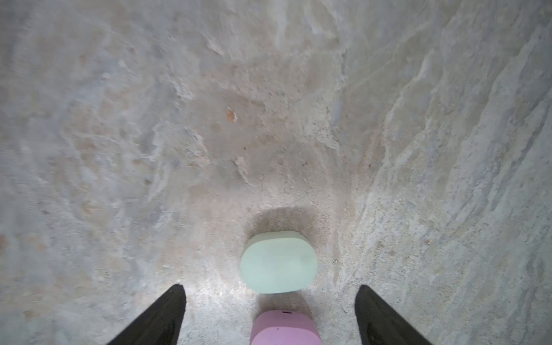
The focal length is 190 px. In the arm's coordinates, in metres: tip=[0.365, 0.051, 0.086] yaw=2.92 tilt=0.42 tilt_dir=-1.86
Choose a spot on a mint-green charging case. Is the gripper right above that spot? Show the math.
Mint-green charging case: pixel (279, 265)
Going straight down, the gripper lands at: (266, 252)
Gap right in the image ≈ 0.009 m
Gap up in the image ≈ -0.009 m
Image right, in the arm's axes = (cos(yaw), sin(yaw)) = (cos(2.92), sin(2.92)) = (-0.976, 0.220)
Image up, in the arm's axes = (-sin(yaw), cos(yaw)) = (-0.220, -0.976)
Move = gap right × image right + gap up × image up = 0.009 × (-0.976, 0.220) + (-0.009) × (-0.220, -0.976) = (-0.007, 0.011) m
New position = tip + move = (0.365, 0.051) + (-0.007, 0.011) = (0.358, 0.062) m
Length of the move = √((-0.007)² + 0.011²) = 0.013 m
Lined up (within 0.02 m)? 0.013 < 0.02, so yes
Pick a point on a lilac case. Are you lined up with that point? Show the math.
Lilac case: pixel (280, 327)
Going straight down, the gripper lands at: (266, 252)
Gap right in the image ≈ 0.012 m
Gap up in the image ≈ -0.059 m
Image right, in the arm's axes = (cos(yaw), sin(yaw)) = (cos(2.92), sin(2.92)) = (-0.976, 0.220)
Image up, in the arm's axes = (-sin(yaw), cos(yaw)) = (-0.220, -0.976)
Move = gap right × image right + gap up × image up = 0.012 × (-0.976, 0.220) + (-0.059) × (-0.220, -0.976) = (0.001, 0.060) m
New position = tip + move = (0.365, 0.051) + (0.001, 0.060) = (0.366, 0.111) m
Length of the move = √(0.001² + 0.060²) = 0.060 m
Lined up (within 0.02 m)? 0.060 ≥ 0.02, so no
